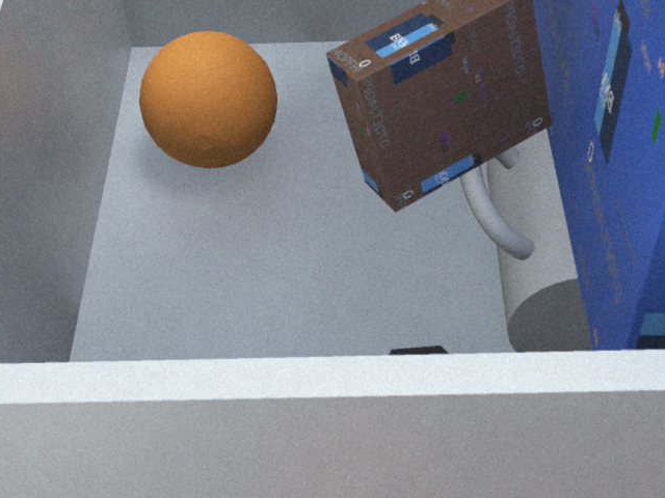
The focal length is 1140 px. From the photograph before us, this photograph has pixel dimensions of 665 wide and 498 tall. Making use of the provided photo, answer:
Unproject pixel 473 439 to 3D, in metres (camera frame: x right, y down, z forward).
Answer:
(0.041, 0.055, 0.331)

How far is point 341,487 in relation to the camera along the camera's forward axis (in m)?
0.35

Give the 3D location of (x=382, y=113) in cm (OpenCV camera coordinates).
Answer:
(2.0, -5.4, 45.8)

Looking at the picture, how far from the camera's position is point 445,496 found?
0.35m

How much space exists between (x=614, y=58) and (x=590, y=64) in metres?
0.04

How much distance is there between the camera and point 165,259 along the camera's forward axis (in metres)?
0.58

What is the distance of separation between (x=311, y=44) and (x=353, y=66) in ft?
0.84

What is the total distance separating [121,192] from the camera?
2.024ft

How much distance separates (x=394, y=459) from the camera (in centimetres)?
33.9

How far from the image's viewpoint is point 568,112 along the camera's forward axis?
0.49 m

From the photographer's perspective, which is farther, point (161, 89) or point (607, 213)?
point (161, 89)

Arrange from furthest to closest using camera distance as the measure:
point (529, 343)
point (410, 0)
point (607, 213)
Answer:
1. point (410, 0)
2. point (529, 343)
3. point (607, 213)

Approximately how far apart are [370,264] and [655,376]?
0.27m

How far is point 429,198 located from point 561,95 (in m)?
0.12

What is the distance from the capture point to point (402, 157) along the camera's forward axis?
47.5 cm

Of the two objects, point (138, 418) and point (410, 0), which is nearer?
point (138, 418)

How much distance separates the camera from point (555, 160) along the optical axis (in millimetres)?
518
